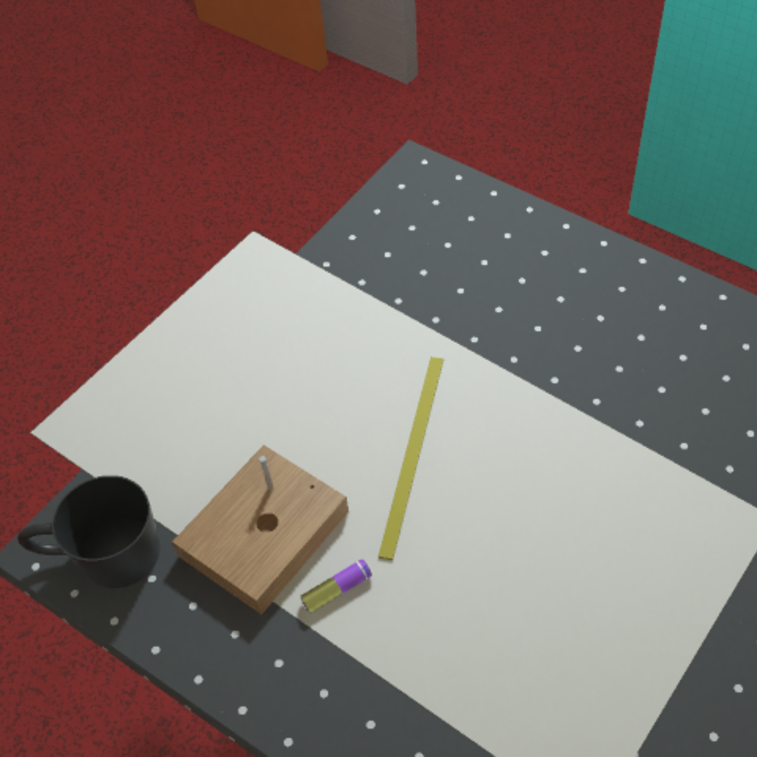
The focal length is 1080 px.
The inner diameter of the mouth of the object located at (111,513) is 3.2 in.
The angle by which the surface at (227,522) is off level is 0°.
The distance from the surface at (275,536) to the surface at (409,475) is 5.7 in.
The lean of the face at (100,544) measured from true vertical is 90°.
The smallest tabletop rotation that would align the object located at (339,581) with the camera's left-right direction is 32°.
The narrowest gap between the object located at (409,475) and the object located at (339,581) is 0.6 in.
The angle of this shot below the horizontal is 54°.
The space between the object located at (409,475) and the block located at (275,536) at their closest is 1.5 in.
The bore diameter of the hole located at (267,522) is 0.8 in.
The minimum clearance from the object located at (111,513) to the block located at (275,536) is 0.6 in.
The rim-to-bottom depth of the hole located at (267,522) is 0.5 in.
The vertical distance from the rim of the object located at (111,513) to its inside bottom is 2.6 in.
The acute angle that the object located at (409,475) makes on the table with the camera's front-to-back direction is 18°.
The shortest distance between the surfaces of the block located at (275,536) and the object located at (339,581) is 0.8 in.
